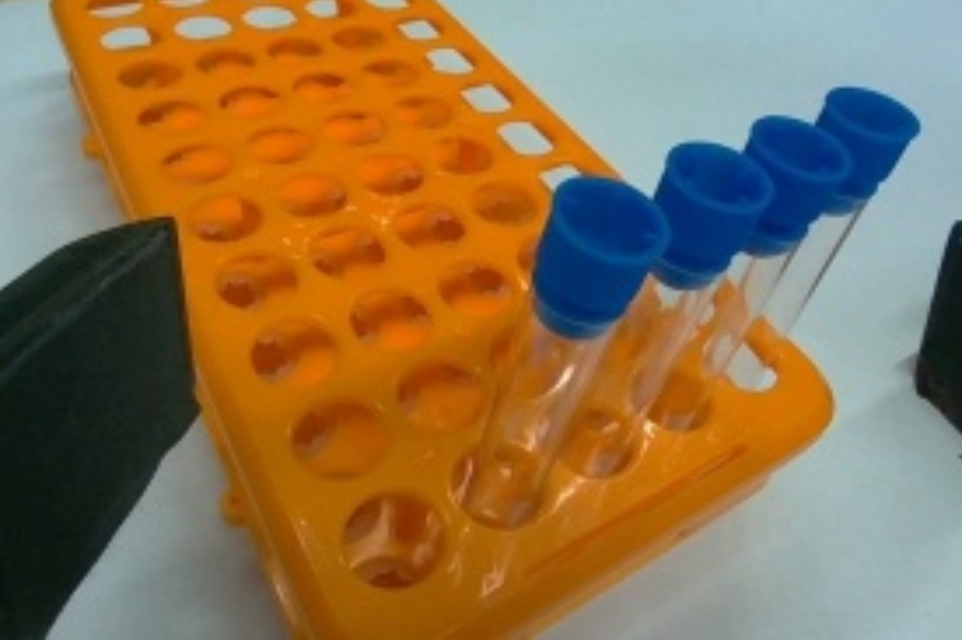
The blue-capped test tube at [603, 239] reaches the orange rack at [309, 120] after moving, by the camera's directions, 6.6cm left, 3.1cm up and 11.5cm forward.
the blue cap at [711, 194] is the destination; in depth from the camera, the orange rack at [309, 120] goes closer
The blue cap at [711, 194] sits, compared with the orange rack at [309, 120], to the right in the photo.
